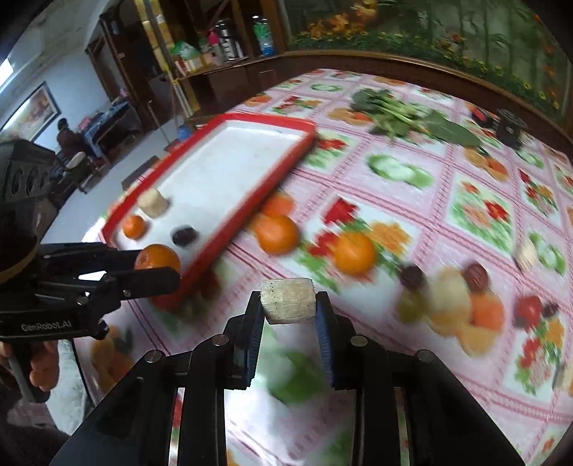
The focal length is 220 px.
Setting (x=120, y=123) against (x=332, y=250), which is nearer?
(x=332, y=250)

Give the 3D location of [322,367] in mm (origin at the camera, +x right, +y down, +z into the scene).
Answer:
(26, 97, 140)

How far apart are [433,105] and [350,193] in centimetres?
35.1

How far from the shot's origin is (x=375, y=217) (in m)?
0.21

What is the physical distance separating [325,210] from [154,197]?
21.6 centimetres

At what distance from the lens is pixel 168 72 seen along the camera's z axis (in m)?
1.45

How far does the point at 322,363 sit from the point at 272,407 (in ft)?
0.17

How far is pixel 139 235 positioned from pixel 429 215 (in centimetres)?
34.1

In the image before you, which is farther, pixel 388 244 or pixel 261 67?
pixel 261 67

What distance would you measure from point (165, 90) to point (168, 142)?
6.161 ft

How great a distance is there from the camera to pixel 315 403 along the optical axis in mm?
124

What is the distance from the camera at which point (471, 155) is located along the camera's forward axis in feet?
0.78

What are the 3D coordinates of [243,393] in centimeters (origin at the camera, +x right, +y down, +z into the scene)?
(-3.2, 12.1, 13.5)

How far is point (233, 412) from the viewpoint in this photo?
12.6 cm

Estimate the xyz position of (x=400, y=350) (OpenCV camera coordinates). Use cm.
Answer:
(8.4, 8.6, 13.4)

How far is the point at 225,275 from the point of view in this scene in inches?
7.97

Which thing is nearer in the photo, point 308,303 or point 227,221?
point 308,303

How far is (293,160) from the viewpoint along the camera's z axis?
0.26 m

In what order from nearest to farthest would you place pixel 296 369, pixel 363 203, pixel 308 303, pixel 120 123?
pixel 308 303
pixel 296 369
pixel 363 203
pixel 120 123

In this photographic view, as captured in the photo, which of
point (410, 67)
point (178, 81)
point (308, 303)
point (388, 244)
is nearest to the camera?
point (308, 303)

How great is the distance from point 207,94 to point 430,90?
1903mm

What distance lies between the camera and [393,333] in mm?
143

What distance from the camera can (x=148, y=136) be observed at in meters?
2.79
